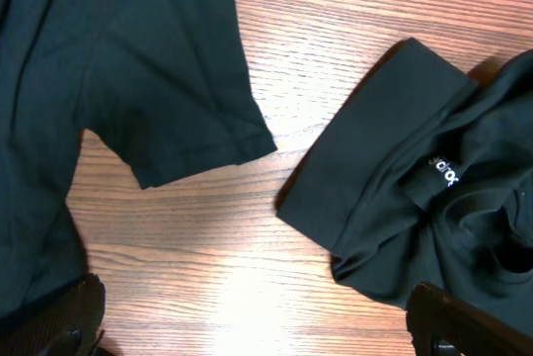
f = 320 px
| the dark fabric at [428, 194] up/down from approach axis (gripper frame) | down by 50 millimeters |
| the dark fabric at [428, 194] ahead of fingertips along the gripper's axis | 152 millimeters |
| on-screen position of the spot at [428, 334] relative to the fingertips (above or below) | below |
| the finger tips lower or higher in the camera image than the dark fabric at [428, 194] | lower |
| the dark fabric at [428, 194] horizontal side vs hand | right |
